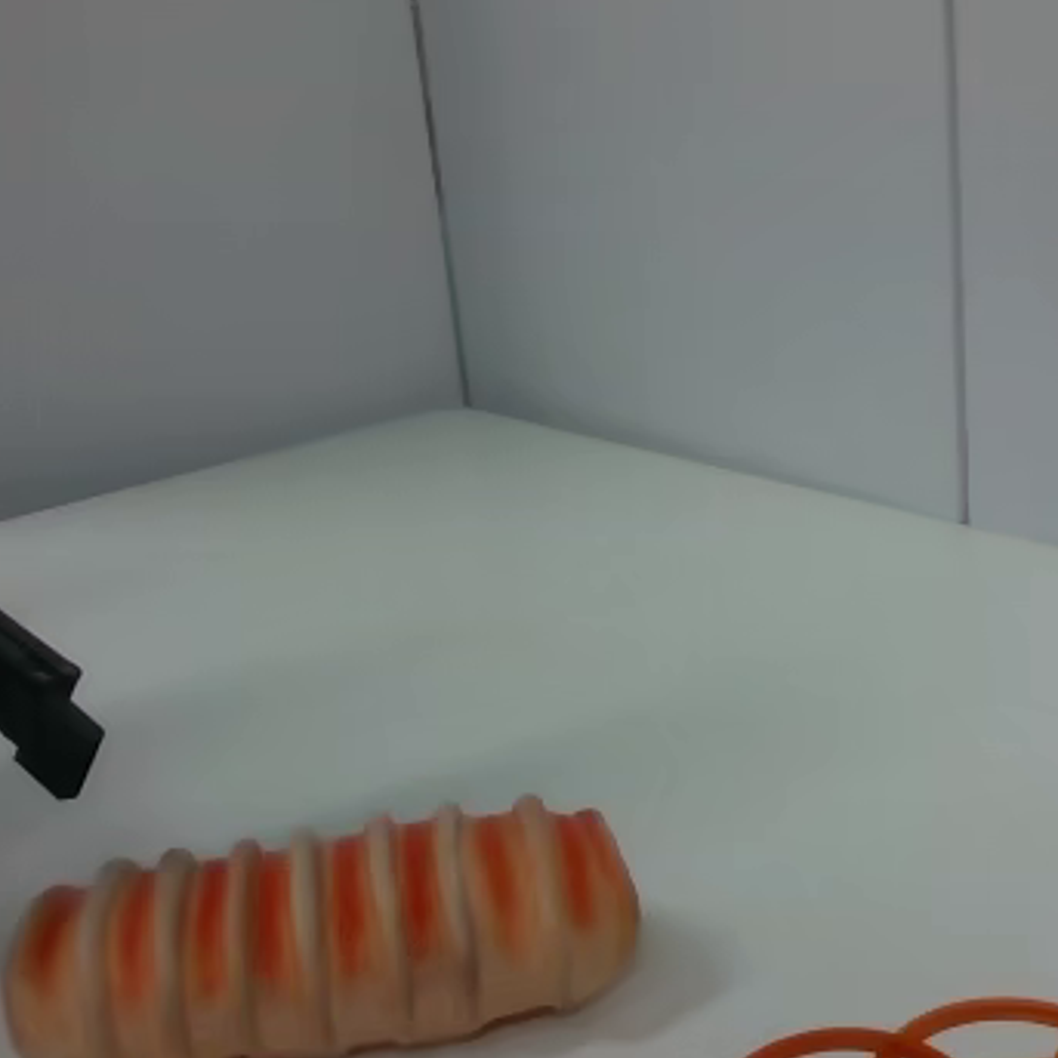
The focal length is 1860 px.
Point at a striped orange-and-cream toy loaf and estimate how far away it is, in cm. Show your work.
Location: (424, 933)
Edge pixels: (3, 994), (634, 894)
Apparent size = sqrt((634 - 3)**2 + (994 - 894)**2) = 639 px
Actual size ~ 14.4 cm
Depth = focal length * actual size / apparent size = 1860 * 14.4 / 639 = 41.9 cm
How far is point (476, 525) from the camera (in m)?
0.835
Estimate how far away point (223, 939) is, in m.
0.414
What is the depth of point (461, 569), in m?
0.777
